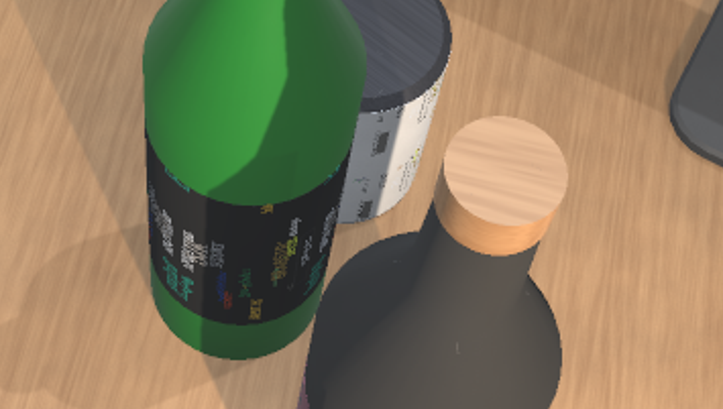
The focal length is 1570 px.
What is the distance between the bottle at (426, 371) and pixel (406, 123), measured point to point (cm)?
20.4
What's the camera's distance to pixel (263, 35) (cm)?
48.0
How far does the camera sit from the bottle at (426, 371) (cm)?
44.8
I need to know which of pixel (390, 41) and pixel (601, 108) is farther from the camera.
pixel (601, 108)
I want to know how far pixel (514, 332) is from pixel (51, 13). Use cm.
37.6
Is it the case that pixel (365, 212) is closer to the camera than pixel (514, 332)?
No
